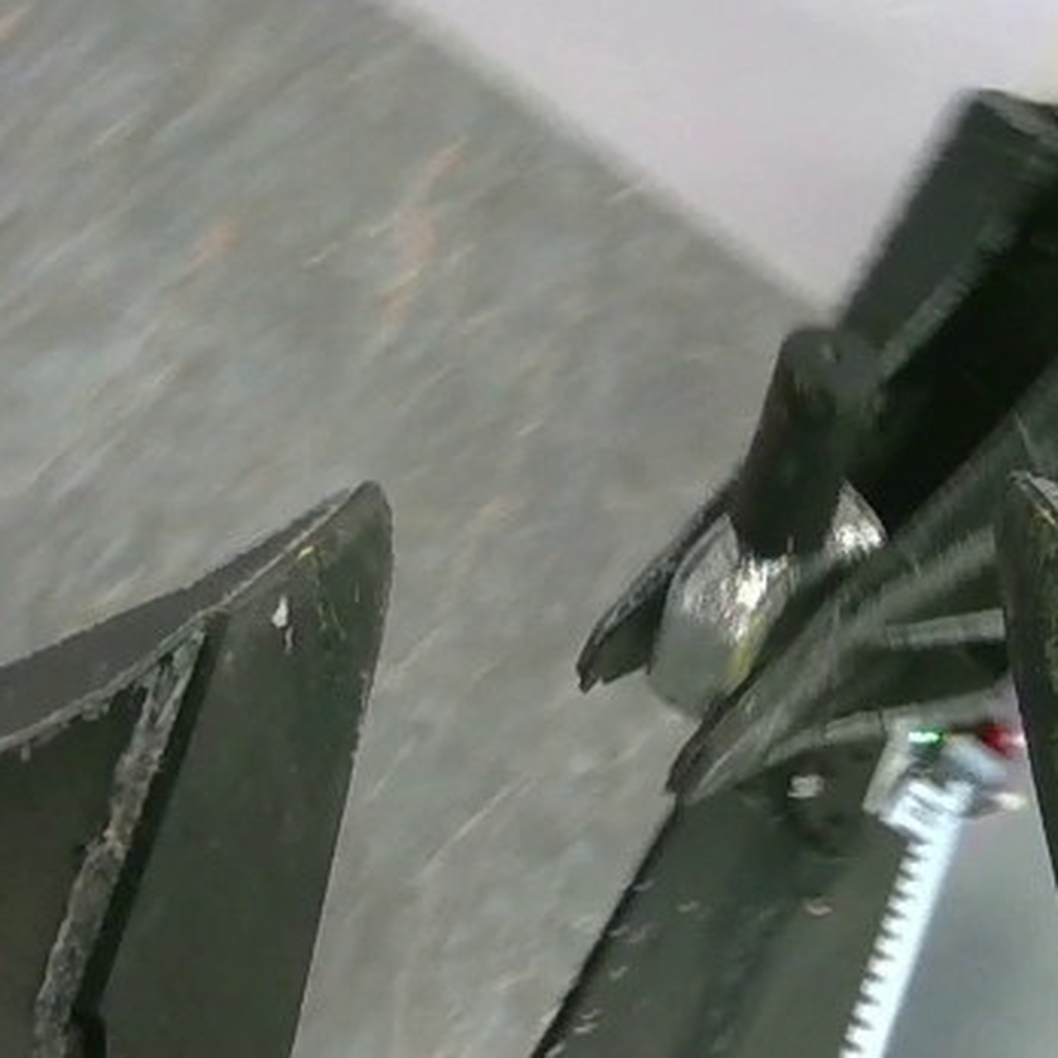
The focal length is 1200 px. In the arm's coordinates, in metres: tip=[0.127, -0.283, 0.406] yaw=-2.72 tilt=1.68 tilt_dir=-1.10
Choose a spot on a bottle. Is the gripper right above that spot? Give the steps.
Bottle: pixel (737, 597)
Spot straight below the gripper: below the picture
Offset right in the picture ~ 0.020 m
Offset up in the picture ~ 0.014 m
Picture right, in the arm's axes = (cos(yaw), sin(yaw)) = (cos(-2.72), sin(-2.72)) = (-0.912, -0.409)
Picture up, in the arm's axes = (-sin(yaw), cos(yaw)) = (0.409, -0.912)
Move = offset right * picture right + offset up * picture up = 0.020 * (-0.912, -0.409) + 0.014 * (0.409, -0.912) = (-0.013, -0.021) m
Goal = tip + move = (0.127, -0.283) + (-0.013, -0.021) = (0.114, -0.304) m
Length of the move = sqrt((-0.013)**2 + (-0.021)**2) = 0.025 m
Lined up (within 0.02 m)? 0.025 >= 0.02, so no
